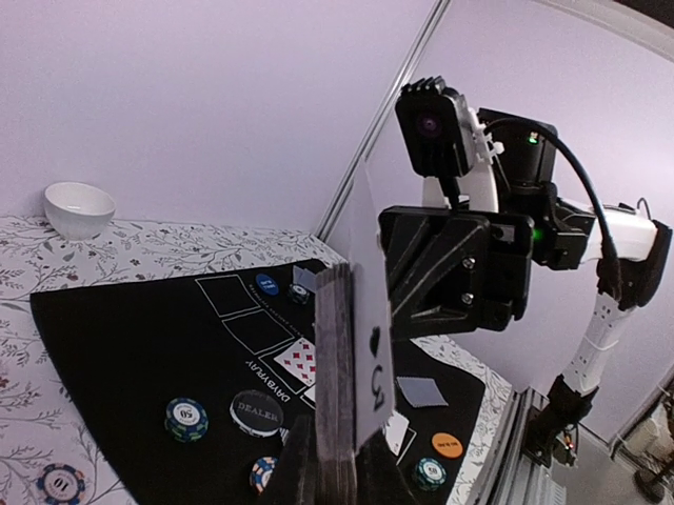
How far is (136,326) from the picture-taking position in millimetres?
372

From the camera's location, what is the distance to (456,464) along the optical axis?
1.341 ft

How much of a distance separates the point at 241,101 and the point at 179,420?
0.579m

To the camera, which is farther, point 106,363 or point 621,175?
point 621,175

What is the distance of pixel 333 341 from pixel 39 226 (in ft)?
1.908

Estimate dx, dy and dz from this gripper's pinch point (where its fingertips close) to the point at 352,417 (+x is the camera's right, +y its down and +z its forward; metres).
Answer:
(0.004, -0.015, -0.021)

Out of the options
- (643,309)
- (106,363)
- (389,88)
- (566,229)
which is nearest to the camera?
(566,229)

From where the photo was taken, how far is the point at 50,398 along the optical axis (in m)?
0.237

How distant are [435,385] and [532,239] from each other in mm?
460

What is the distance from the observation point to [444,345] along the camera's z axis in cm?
77.3

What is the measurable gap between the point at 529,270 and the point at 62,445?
0.375 meters

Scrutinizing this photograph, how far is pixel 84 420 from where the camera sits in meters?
0.241

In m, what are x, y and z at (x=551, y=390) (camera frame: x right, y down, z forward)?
(0.404, 0.265, 0.547)

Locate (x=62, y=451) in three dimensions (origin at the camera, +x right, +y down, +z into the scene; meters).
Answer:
(-0.224, 0.168, 0.204)

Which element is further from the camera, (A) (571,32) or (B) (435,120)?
(A) (571,32)

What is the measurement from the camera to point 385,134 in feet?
3.267

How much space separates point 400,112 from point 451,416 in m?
0.500

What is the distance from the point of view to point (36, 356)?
0.264 metres

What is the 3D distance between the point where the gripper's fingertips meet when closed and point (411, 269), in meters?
0.096

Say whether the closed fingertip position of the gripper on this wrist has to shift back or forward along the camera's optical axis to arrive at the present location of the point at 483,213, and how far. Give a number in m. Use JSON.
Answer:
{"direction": "forward", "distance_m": 0.108}

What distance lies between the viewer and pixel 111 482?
0.684ft

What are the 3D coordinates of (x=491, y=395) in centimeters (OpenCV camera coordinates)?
(32.2, 30.1, 64.5)

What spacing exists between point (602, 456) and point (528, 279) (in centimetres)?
78.2

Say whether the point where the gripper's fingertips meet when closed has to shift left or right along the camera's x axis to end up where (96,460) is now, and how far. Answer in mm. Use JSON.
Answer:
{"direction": "left", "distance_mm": 198}

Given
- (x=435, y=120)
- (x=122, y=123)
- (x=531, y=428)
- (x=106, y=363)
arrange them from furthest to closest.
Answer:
(x=531, y=428) → (x=122, y=123) → (x=106, y=363) → (x=435, y=120)

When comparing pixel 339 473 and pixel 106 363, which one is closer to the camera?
pixel 339 473

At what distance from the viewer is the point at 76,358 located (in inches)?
11.31
